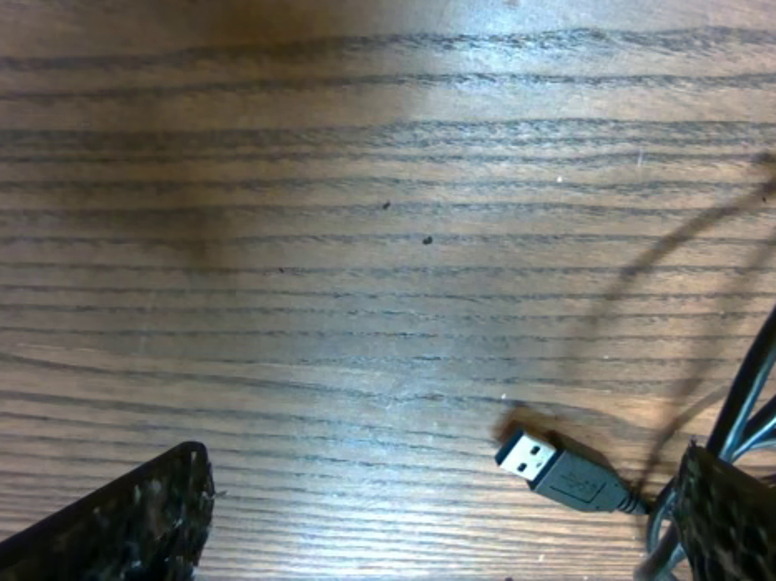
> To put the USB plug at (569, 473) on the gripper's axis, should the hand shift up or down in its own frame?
down
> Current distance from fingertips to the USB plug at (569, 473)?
6.6 cm
